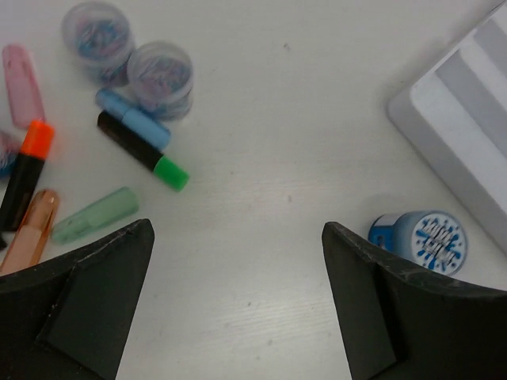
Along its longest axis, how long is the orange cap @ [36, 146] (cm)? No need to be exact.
It comes to about 3 centimetres.
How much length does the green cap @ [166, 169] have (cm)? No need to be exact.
It measures roughly 3 centimetres.
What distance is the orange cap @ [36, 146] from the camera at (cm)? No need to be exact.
Somewhere near 28 centimetres.
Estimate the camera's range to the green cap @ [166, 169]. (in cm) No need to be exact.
I'd say 30 centimetres.
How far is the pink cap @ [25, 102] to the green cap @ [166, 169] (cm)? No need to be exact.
It's about 15 centimetres.
